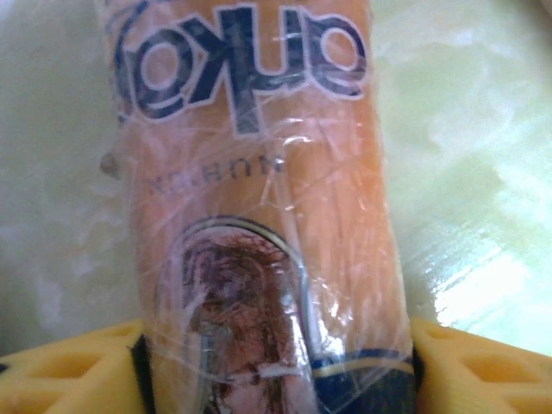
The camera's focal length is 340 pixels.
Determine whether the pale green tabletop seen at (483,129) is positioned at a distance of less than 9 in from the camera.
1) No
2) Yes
2
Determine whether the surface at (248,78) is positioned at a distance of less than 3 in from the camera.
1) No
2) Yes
2
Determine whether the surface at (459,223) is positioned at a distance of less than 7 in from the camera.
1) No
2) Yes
2
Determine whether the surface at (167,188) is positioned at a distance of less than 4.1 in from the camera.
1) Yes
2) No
1
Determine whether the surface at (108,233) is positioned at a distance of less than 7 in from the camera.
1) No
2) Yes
2
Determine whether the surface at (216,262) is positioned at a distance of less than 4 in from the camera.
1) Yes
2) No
1
